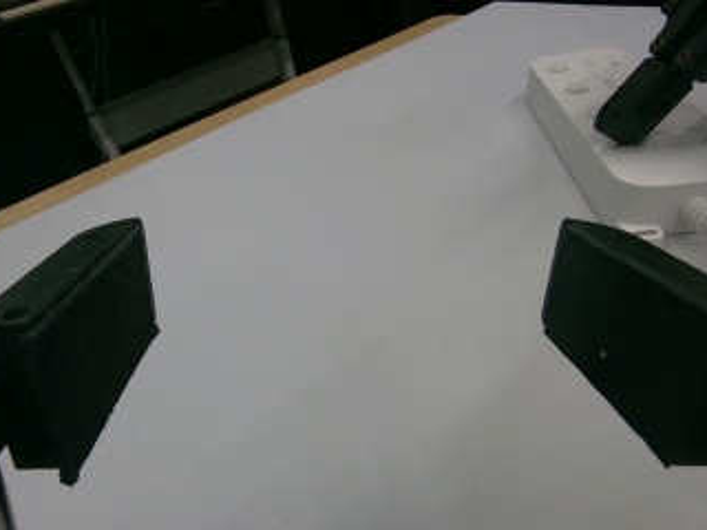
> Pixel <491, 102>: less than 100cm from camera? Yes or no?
yes
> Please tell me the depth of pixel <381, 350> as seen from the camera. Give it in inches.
9.1in from the camera.
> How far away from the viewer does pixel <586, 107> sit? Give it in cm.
32.3cm.
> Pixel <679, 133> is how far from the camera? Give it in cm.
The depth is 28.1cm.
